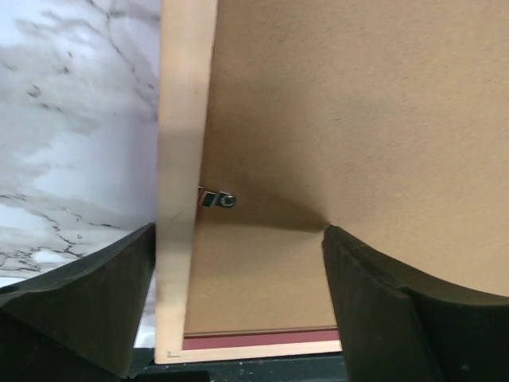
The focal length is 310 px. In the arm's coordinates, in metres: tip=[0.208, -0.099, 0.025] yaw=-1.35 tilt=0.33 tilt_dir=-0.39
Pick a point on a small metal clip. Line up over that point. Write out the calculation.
Small metal clip: pixel (207, 199)
Where the gripper would land: (242, 229)
Gap right in the image ≈ -0.014 m
Gap up in the image ≈ 0.020 m
Image right, in the arm's axes = (cos(yaw), sin(yaw)) = (cos(-1.35), sin(-1.35)) = (0.219, -0.976)
Image up, in the arm's axes = (-sin(yaw), cos(yaw)) = (0.976, 0.219)
Move = gap right × image right + gap up × image up = -0.014 × (0.219, -0.976) + 0.020 × (0.976, 0.219) = (0.016, 0.018) m
New position = tip + move = (0.208, -0.099) + (0.016, 0.018) = (0.224, -0.081) m
Distance to move = √(0.016² + 0.018²) = 0.024 m
Lined up before moving (within 0.02 m)? 0.024 ≥ 0.02, so no
